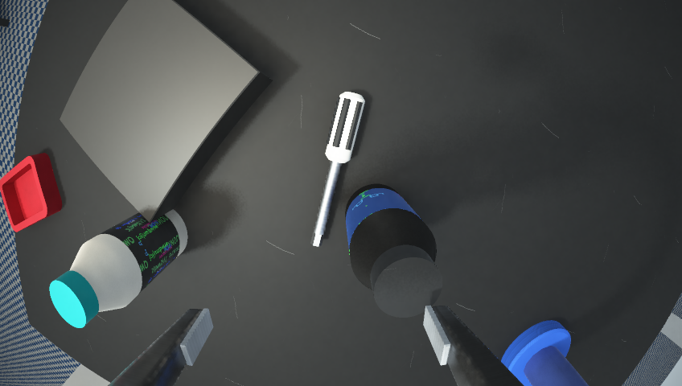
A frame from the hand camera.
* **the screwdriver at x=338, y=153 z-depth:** 199mm
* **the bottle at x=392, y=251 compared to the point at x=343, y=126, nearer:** the bottle at x=392, y=251
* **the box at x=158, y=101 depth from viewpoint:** 166mm
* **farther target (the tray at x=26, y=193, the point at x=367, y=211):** the tray at x=26, y=193
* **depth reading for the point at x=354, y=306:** 247mm
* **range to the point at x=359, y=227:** 157mm
